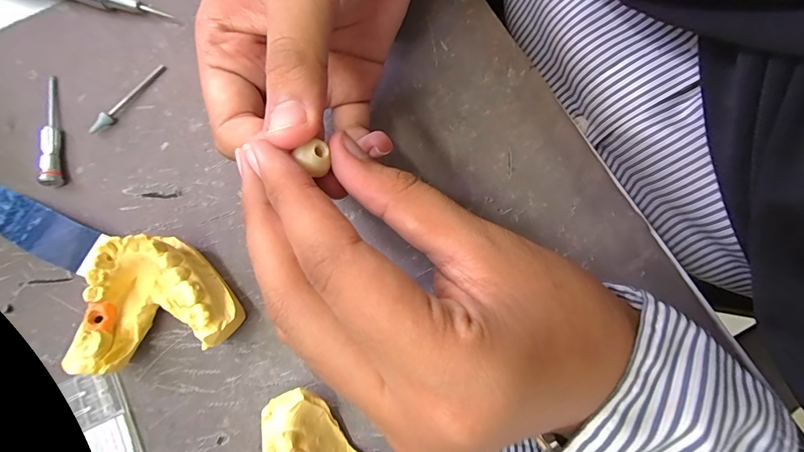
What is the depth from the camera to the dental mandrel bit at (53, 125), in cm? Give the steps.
Opposite edges: (49, 76), (55, 186)
Real size across the line of sight ≈ 5.5 cm
Apparent size = √((55 − 49)² + (186 − 76)²) = 110 px
Focal length ≈ 370 px
Distance = focal length × real size ÷ apparent size = 370 × 5.5 ÷ 110 = 18.5 cm
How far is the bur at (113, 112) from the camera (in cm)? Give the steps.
Opposite edges: (88, 131), (167, 68)
Real size across the line of sight ≈ 5.2 cm
Apparent size = √((167 − 88)² + (131 − 68)²) = 101 px
Distance = focal length × real size ÷ apparent size = 370 × 5.2 ÷ 101 = 19.0 cm
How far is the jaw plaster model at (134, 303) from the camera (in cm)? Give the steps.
Opposite edges: (83, 317), (246, 317)
Real size across the line of sight ≈ 7.2 cm
Apparent size = 246 − 83 = 163 px
Distance = focal length × real size ÷ apparent size = 370 × 7.2 ÷ 163 = 16.3 cm
